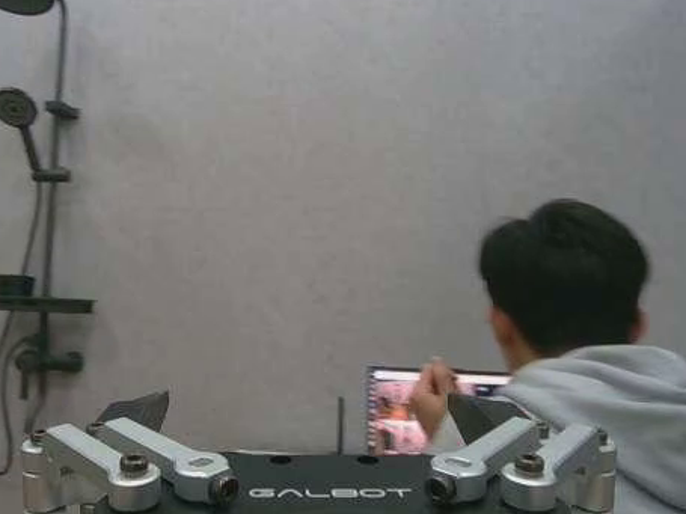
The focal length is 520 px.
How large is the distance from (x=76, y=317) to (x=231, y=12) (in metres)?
0.948

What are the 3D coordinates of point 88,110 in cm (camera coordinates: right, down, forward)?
(-72.2, -41.6, 140.8)

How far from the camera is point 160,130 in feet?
4.598

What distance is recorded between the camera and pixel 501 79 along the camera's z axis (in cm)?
139.2

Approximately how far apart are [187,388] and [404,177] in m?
0.799

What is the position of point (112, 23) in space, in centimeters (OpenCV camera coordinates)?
(-65.7, -66.8, 142.3)

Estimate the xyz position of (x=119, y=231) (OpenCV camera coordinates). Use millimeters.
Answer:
(-618, -71, 1384)

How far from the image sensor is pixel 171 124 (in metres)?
1.402

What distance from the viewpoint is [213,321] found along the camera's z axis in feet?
4.477

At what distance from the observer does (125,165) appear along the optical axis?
1396mm

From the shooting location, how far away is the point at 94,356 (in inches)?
53.63

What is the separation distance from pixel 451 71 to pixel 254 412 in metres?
1.027

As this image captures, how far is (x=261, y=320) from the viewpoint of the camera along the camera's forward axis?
136.2 cm

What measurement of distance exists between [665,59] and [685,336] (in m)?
0.681

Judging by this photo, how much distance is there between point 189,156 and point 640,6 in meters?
1.206

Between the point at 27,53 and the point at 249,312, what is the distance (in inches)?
39.19

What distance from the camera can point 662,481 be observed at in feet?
1.594

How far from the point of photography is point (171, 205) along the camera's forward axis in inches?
54.61
